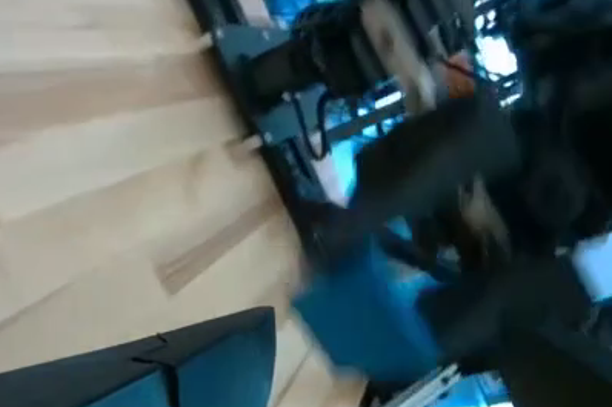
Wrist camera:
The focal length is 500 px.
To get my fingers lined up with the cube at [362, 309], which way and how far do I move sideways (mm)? 5 left
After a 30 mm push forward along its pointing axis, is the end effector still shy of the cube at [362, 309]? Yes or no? no
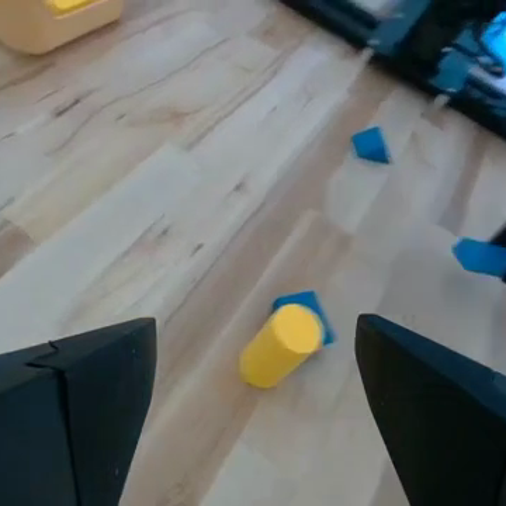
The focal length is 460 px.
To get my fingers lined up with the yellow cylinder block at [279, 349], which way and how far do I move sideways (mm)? 25 right
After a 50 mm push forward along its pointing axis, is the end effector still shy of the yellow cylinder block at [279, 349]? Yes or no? yes
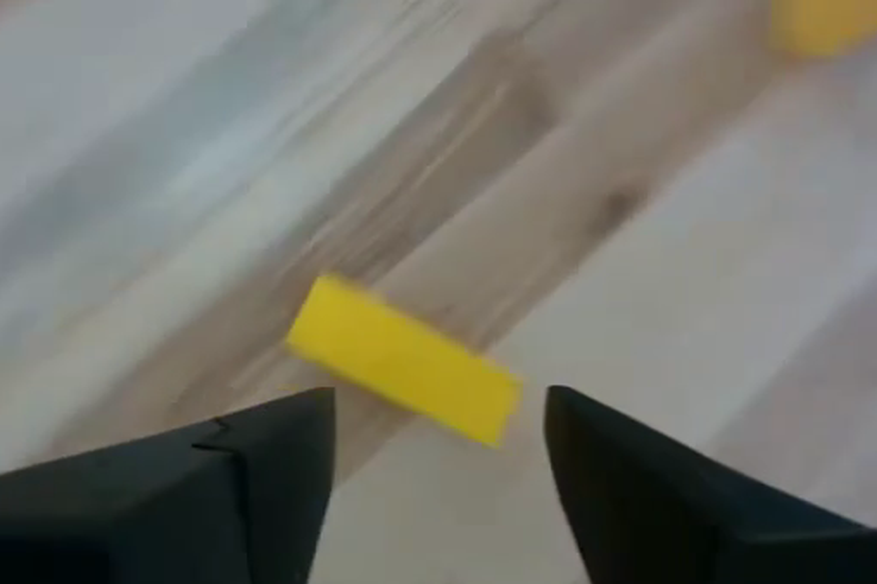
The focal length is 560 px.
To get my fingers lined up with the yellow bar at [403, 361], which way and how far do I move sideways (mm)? 6 left
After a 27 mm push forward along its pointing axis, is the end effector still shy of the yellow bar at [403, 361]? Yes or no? yes
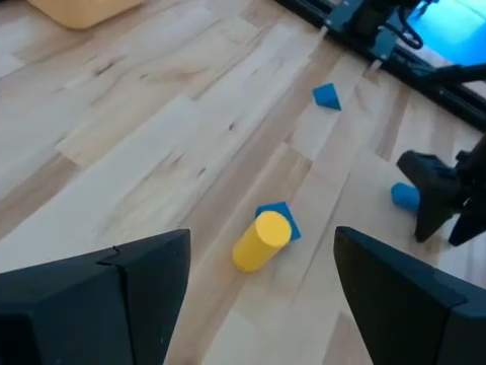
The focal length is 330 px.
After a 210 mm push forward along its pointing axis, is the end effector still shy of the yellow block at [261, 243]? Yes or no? no
